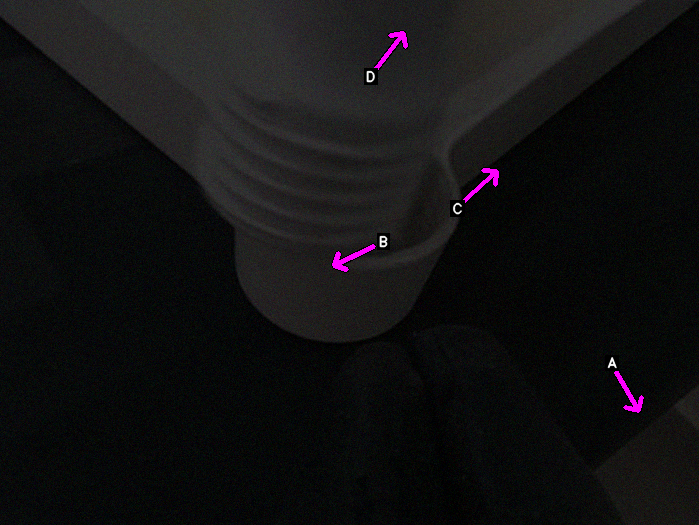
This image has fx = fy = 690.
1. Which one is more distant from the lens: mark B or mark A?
mark A
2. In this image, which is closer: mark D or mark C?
mark D
